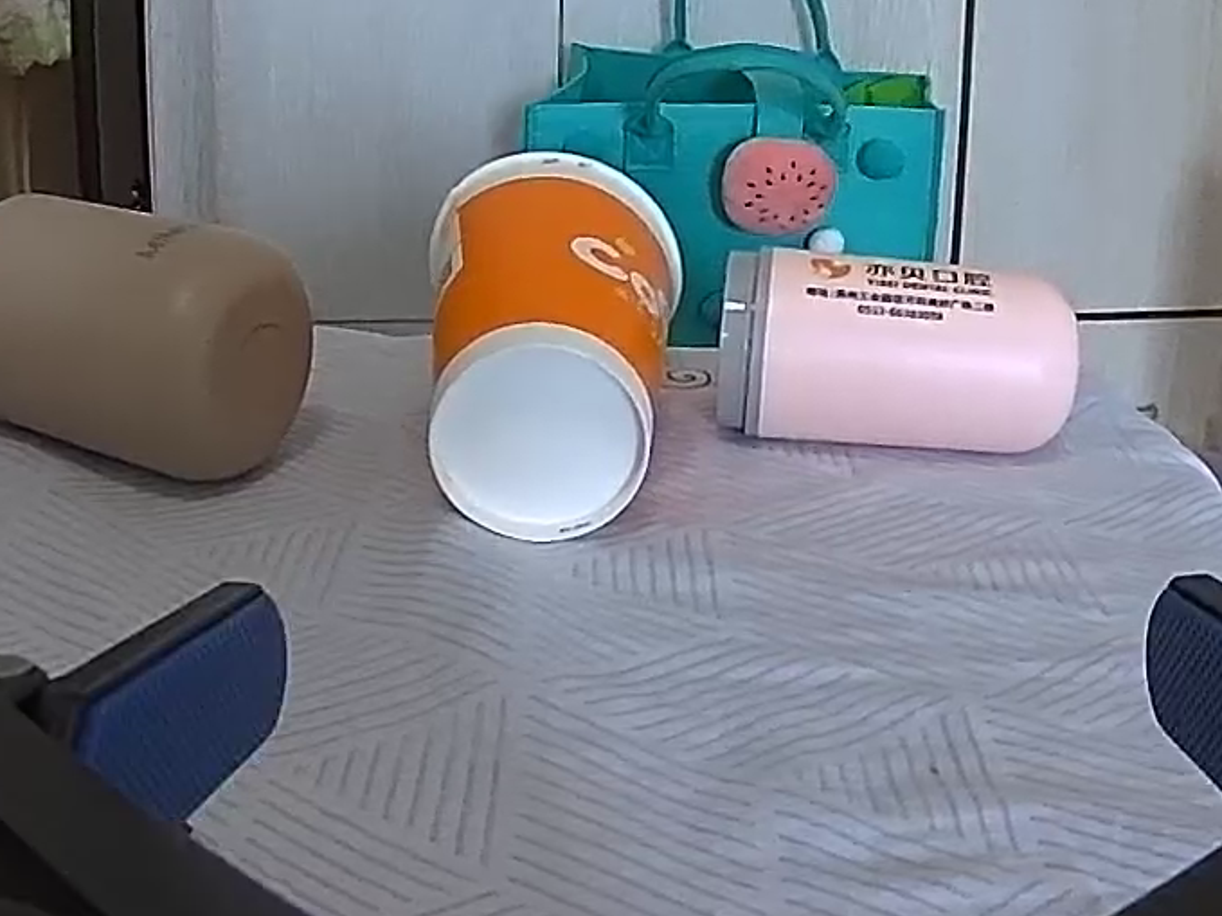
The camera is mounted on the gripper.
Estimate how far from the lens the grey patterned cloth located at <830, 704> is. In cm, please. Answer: About 27.9 centimeters.
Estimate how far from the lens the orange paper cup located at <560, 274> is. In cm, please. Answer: About 37.3 centimeters.
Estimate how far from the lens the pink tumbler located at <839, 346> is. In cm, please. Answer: About 40.2 centimeters.
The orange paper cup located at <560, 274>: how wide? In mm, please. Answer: About 63 millimeters.
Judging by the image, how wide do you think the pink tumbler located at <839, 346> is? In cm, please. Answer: About 5.7 centimeters.
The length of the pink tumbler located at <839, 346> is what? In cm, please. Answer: About 11.1 centimeters.
